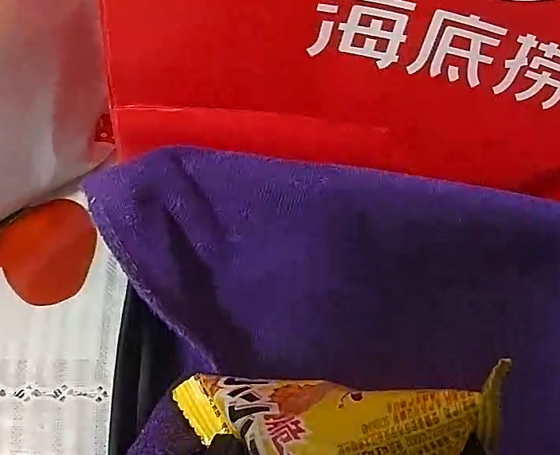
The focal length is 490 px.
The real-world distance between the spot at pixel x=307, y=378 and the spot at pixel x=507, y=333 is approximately 9 cm.
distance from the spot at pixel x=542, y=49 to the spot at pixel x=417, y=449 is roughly 14 cm
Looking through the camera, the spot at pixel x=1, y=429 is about 14 cm away.
